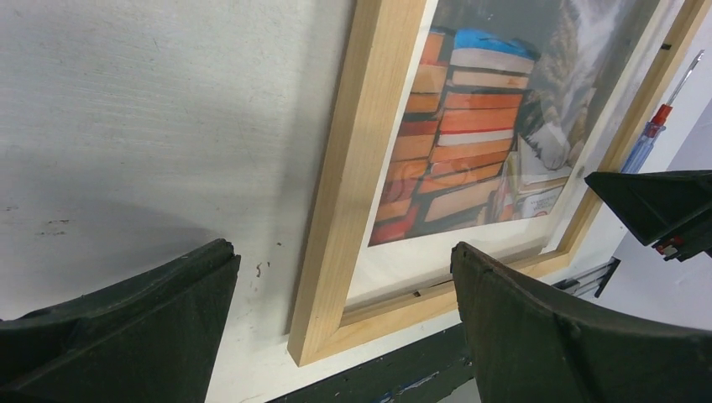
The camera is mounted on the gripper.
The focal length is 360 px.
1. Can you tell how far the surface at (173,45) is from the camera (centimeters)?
11.1 centimeters
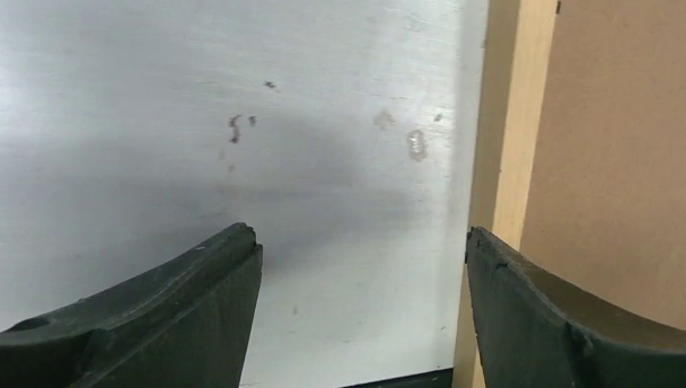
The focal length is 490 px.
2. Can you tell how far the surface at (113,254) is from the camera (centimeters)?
14.6 centimeters
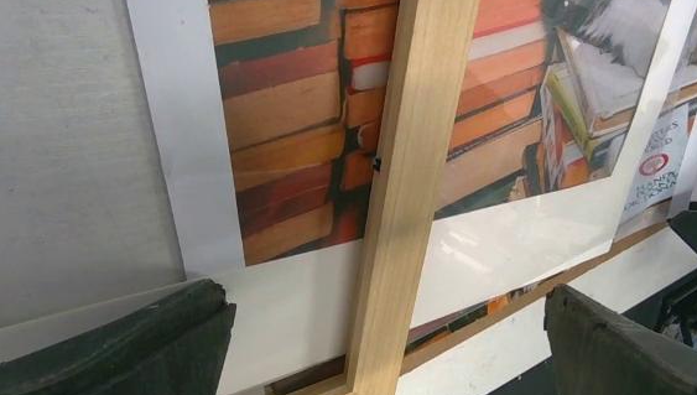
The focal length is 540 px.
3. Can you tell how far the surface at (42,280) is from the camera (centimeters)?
13.0 centimeters
